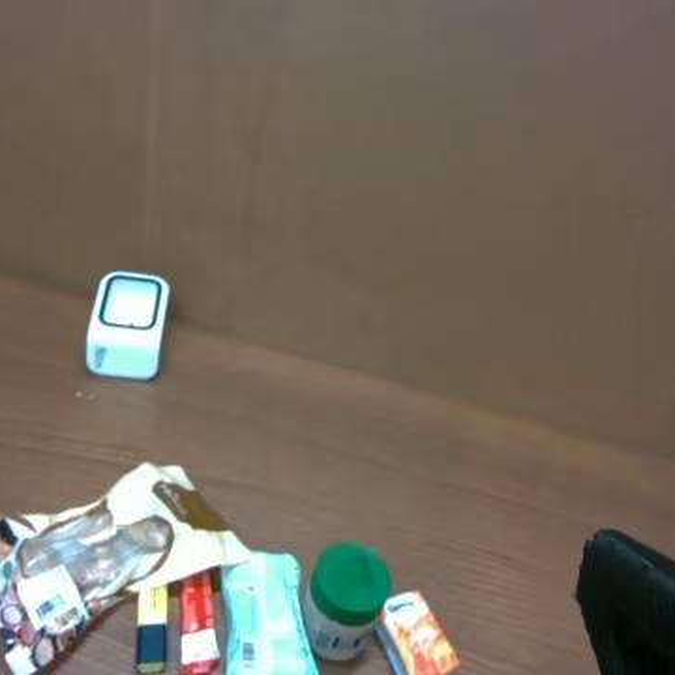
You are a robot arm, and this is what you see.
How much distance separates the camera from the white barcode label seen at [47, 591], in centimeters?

roughly 50.6 centimetres

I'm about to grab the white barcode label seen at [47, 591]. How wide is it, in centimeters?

roughly 4.0 centimetres

